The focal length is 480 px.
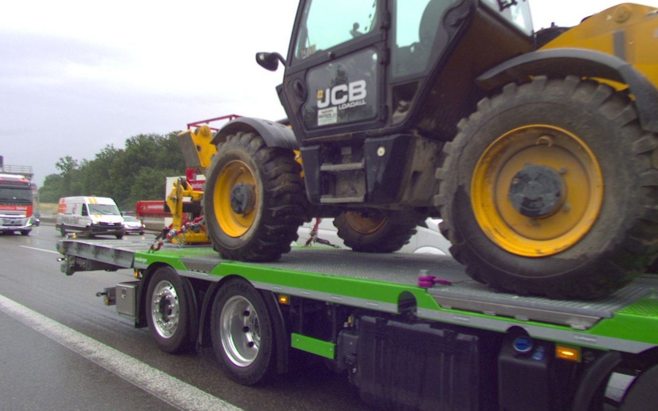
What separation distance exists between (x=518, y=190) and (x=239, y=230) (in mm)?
2576

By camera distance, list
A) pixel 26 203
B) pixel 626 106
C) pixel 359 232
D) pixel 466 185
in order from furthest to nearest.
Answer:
pixel 26 203 → pixel 359 232 → pixel 466 185 → pixel 626 106

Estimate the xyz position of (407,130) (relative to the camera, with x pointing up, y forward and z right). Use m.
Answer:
(0.53, 3.52, 0.58)

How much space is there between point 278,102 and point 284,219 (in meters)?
1.05

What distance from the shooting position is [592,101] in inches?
95.4

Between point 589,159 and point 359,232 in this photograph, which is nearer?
point 589,159

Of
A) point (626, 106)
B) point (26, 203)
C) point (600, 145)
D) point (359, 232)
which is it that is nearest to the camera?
point (600, 145)

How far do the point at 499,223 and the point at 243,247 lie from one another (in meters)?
2.42

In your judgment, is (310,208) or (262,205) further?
(310,208)

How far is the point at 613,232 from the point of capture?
2344 mm

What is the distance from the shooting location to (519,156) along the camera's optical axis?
109 inches

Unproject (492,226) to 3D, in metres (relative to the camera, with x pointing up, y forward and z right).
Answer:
(-0.12, 2.86, 0.98)

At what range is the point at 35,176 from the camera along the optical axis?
69.8 meters

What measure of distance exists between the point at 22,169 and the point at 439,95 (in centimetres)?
7948

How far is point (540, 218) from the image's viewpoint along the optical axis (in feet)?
8.73

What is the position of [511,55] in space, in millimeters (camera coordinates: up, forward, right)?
(840, 2772, 1059)

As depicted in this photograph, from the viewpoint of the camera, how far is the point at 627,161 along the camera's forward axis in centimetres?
234

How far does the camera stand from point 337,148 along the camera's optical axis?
12.1 feet

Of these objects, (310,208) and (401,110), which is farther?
(310,208)

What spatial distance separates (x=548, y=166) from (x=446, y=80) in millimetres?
1188

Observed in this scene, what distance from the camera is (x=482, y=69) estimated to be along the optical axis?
9.94 feet

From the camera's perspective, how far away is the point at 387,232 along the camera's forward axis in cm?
568

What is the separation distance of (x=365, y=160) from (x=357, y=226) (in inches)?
111
